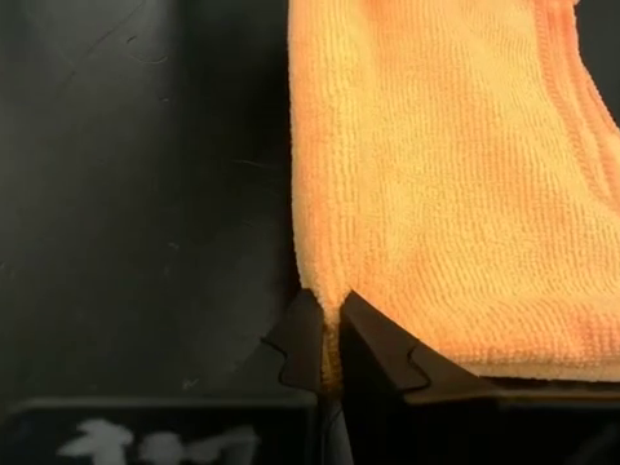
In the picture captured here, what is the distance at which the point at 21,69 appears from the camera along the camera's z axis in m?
0.163

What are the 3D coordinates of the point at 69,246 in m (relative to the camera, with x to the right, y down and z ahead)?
(-0.076, 0.004, 0.127)

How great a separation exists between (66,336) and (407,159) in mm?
119

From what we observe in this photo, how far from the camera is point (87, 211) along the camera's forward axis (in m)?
0.134

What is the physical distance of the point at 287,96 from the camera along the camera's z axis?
0.176 m

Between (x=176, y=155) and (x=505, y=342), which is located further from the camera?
(x=176, y=155)

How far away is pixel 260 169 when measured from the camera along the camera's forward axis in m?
0.153

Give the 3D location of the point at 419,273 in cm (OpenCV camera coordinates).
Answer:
(3.2, 1.2, 12.5)

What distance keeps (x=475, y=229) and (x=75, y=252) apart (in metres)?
0.126

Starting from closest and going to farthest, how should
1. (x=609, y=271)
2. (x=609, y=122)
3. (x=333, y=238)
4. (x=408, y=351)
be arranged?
(x=408, y=351) < (x=333, y=238) < (x=609, y=271) < (x=609, y=122)

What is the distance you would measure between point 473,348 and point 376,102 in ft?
0.290

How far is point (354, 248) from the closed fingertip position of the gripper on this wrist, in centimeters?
1.8

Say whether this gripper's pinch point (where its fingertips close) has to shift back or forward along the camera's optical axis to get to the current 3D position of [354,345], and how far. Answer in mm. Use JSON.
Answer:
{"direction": "back", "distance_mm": 30}

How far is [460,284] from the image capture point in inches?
4.94

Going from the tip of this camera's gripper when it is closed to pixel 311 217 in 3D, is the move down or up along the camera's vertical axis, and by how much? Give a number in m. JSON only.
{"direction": "up", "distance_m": 0.023}

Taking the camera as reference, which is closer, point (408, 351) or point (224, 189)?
point (408, 351)

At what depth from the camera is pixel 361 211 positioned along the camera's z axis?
0.403ft

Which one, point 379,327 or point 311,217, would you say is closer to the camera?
point 379,327

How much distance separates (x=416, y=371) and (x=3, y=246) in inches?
5.01

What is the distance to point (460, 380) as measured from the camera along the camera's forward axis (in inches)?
2.47

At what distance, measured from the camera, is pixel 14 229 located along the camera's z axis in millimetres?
127

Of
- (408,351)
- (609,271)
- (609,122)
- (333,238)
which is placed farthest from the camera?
(609,122)

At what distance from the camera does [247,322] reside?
124mm

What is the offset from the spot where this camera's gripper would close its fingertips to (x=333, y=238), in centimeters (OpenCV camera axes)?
(0.2, -1.8, 0.3)

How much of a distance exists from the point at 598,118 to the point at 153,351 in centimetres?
18.6

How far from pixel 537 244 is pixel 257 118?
110 mm

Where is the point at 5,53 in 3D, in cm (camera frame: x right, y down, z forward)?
(-12.7, -7.5, 16.6)
